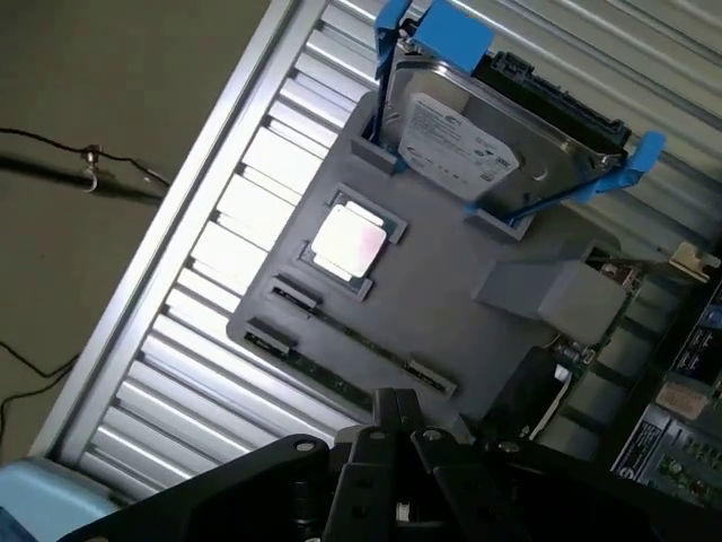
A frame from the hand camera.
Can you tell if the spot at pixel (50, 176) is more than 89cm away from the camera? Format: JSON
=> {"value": false}
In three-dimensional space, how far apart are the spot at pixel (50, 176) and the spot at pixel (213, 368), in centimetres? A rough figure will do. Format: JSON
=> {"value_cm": 29}
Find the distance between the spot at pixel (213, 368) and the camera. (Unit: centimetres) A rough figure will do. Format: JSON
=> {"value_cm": 33}
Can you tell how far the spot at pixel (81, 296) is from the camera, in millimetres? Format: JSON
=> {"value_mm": 1167}
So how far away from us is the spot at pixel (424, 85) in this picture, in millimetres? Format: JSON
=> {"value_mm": 189}
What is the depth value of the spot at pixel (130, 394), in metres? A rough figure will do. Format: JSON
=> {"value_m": 0.33}
